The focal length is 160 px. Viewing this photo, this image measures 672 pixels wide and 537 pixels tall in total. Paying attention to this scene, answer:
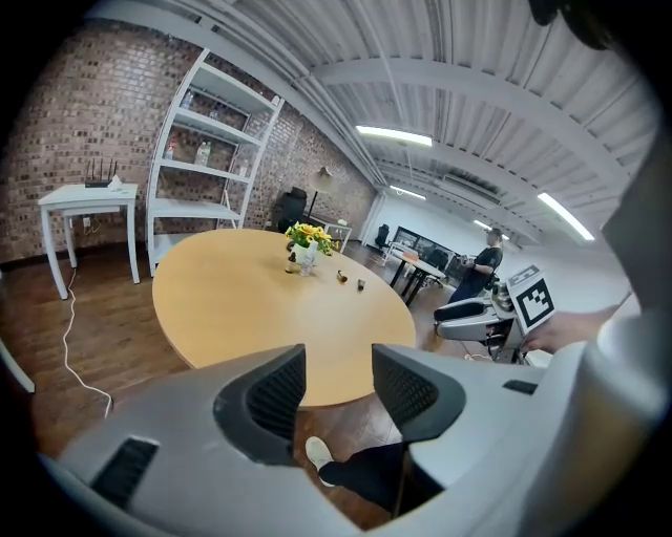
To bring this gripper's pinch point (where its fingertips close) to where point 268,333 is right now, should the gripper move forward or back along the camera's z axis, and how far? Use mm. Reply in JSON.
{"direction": "forward", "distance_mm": 202}

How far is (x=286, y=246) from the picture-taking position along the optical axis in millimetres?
837

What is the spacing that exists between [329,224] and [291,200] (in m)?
0.832

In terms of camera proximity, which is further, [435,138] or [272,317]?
[435,138]

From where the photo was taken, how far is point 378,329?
1.544 feet

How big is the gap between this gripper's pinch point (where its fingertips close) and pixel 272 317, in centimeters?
31.3

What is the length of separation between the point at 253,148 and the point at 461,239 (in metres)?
6.327

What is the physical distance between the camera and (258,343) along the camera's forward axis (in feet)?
0.912

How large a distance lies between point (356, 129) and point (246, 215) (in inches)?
106.02

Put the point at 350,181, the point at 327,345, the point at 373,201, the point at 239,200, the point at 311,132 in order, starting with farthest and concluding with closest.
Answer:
the point at 373,201 → the point at 350,181 → the point at 311,132 → the point at 239,200 → the point at 327,345

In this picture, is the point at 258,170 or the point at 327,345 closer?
the point at 327,345

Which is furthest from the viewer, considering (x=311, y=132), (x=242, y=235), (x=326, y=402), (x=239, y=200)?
(x=311, y=132)

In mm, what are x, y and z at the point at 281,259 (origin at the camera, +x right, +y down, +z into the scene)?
(-255, -15, 676)

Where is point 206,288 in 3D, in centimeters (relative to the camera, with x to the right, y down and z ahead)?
(-34.4, 6.7, 33.5)

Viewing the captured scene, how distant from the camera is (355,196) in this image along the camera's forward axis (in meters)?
4.907

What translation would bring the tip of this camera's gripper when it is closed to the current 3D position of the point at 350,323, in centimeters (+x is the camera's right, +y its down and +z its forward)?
(2.3, 12.8, 34.4)

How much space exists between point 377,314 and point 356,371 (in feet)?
0.913

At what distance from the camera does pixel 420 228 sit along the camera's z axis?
5270mm

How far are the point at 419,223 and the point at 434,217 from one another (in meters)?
0.574

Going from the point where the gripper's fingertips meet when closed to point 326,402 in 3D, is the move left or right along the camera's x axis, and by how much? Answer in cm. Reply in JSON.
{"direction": "left", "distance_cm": 3.1}

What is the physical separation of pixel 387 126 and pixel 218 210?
3.319 metres

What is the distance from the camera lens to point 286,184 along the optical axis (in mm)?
2626

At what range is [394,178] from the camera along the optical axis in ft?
17.198

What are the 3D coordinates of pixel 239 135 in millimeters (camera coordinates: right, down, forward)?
(-959, -1226, 1126)

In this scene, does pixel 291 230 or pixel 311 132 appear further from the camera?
pixel 311 132

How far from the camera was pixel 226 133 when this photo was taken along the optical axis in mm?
1139

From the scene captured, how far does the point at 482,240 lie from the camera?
4.435 m
